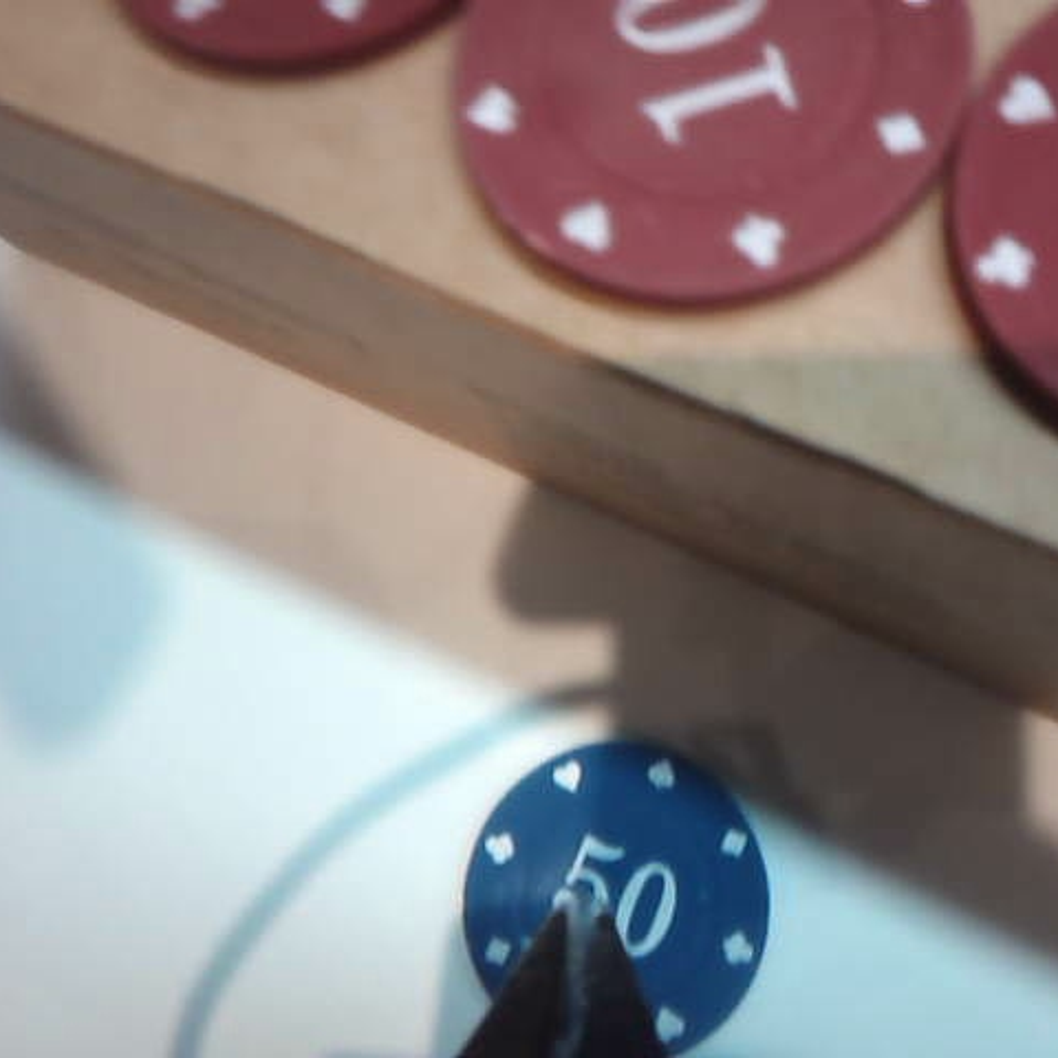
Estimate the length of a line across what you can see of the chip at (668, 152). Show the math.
True size ≈ 3.5 cm
Endpoints: (466, 152), (944, 152)
Size in the image = 944 − 466 = 478 px
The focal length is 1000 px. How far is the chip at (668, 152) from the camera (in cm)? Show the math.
Distance from the camera = focal length × true size ÷ size in the image = 1000 × 3.5 ÷ 478 = 7.3 cm
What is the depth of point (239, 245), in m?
0.09
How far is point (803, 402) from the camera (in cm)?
7.2
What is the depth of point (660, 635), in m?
0.14
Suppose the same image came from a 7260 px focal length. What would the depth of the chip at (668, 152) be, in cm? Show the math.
Distance from the camera = focal length × true size ÷ size in the image = 7260 × 3.5 ÷ 478 = 53.2 cm
